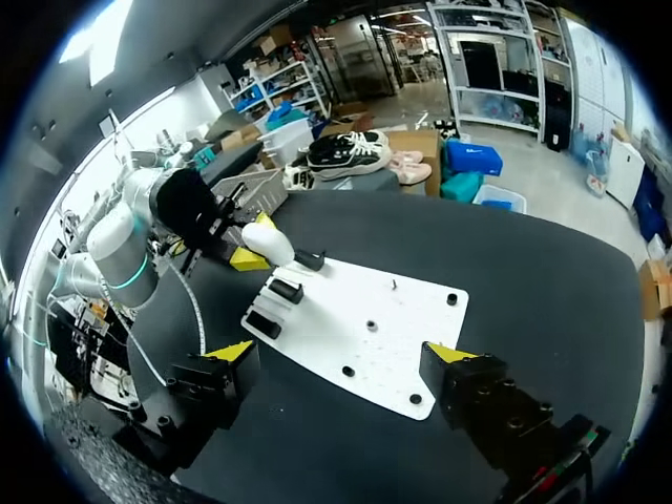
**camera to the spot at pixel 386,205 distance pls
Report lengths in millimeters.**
It's about 398 millimeters away.

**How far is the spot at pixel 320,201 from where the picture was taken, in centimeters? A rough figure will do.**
Looks like 48 centimeters.

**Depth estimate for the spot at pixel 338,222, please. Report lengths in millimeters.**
412 millimeters from the camera.

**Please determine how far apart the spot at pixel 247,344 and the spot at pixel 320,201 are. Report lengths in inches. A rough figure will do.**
My estimate is 17 inches.

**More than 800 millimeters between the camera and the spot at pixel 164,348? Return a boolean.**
False

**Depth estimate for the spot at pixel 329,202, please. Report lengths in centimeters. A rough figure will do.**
About 47 centimeters.

